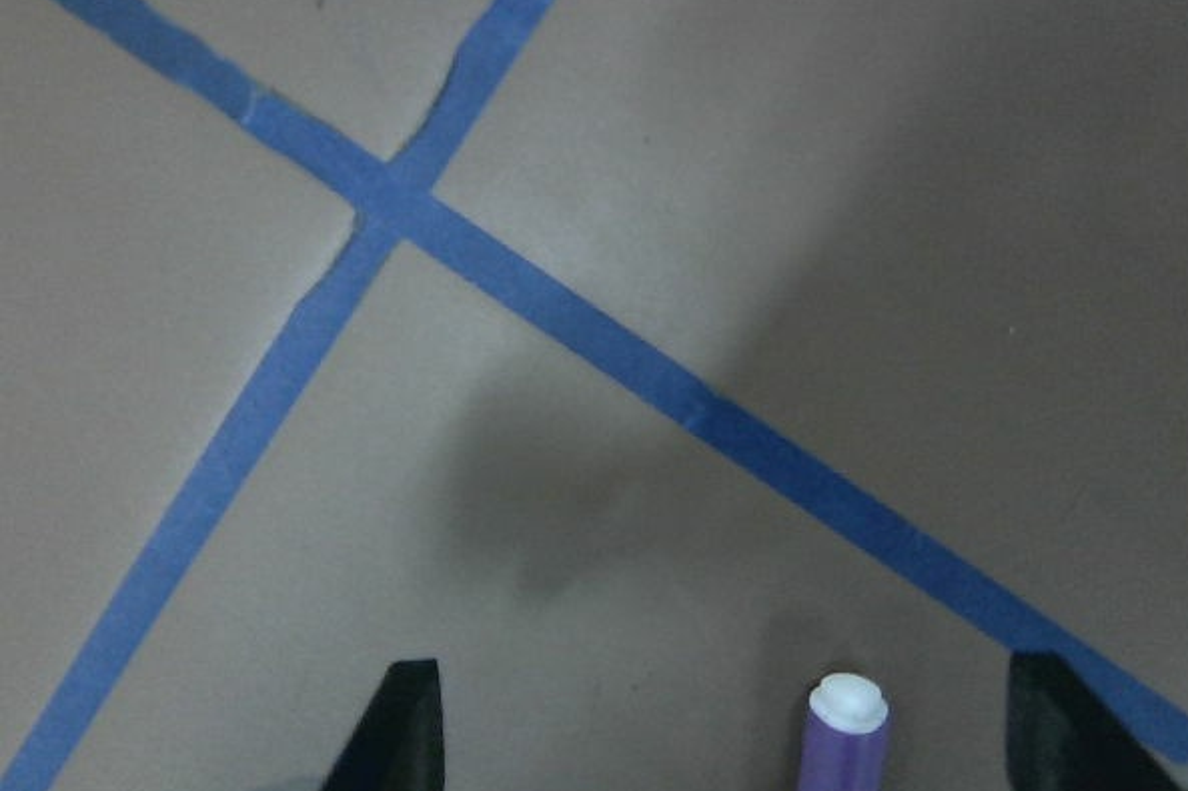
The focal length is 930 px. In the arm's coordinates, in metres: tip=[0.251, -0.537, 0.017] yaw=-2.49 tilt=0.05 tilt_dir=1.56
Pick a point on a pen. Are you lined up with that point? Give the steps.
Pen: pixel (848, 719)
Where the gripper would land: (712, 604)
Offset right in the picture ≈ 0.025 m
Offset up in the picture ≈ -0.019 m
Picture right, in the arm's axes = (cos(yaw), sin(yaw)) = (cos(-2.49), sin(-2.49)) = (-0.795, -0.606)
Picture up, in the arm's axes = (-sin(yaw), cos(yaw)) = (0.606, -0.795)
Move = offset right * picture right + offset up * picture up = 0.025 * (-0.795, -0.606) + (-0.019) * (0.606, -0.795) = (-0.031, 0.000) m
Goal = tip + move = (0.251, -0.537) + (-0.031, 0.000) = (0.220, -0.537) m
Length of the move = sqrt((-0.031)^2 + 0.000^2) = 0.031 m
Lined up (within 0.02 m)? 0.031 >= 0.02, so no
